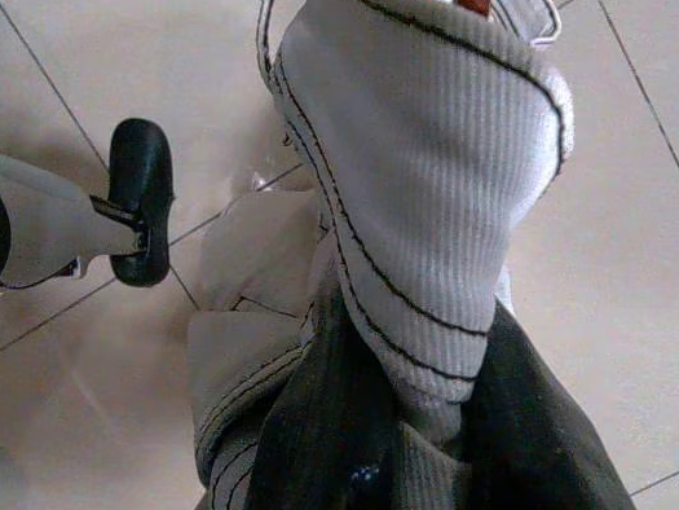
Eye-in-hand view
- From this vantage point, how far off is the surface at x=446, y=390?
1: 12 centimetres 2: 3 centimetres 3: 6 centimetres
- 3
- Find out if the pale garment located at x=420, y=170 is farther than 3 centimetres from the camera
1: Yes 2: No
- 1
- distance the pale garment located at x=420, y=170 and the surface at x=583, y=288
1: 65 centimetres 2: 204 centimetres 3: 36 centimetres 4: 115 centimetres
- 1
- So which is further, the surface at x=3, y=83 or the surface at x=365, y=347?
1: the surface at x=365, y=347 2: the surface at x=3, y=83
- 2
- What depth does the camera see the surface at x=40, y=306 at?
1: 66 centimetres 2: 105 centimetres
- 1
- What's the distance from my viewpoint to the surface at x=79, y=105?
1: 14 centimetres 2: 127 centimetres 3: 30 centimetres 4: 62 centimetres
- 4
